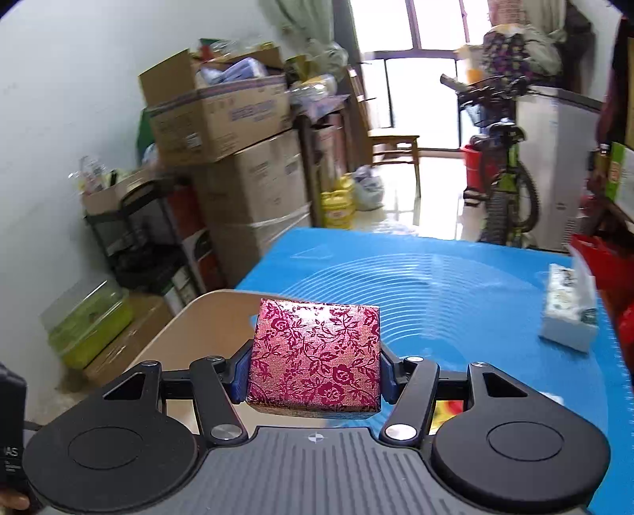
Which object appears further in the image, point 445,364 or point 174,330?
point 445,364

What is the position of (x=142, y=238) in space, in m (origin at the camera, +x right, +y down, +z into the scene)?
(-0.700, -0.165, 1.054)

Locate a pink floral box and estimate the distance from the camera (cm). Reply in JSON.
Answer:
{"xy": [314, 358], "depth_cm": 11.1}

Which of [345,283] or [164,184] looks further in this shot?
[164,184]

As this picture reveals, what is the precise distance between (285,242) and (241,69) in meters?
0.668

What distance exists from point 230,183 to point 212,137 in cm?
19.0

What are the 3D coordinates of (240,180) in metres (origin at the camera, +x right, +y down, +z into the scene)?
(-0.234, -0.313, 0.879)

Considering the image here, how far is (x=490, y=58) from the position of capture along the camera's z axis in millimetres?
1226

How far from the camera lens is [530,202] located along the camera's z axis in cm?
109.7

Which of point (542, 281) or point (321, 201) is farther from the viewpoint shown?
point (321, 201)

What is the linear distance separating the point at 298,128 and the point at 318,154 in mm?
291

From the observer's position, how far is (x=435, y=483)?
0.041m

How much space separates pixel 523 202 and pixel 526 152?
409 mm

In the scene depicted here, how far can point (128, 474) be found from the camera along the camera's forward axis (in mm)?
38

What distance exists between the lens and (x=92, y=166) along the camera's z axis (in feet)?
2.485

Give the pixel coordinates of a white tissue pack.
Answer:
(571, 307)

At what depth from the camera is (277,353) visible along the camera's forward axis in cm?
11.2

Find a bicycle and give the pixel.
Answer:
(503, 185)

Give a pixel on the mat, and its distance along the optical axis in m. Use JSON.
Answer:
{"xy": [455, 300], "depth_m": 0.424}

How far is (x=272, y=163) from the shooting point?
99.6 centimetres

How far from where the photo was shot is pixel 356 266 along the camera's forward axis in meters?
0.538
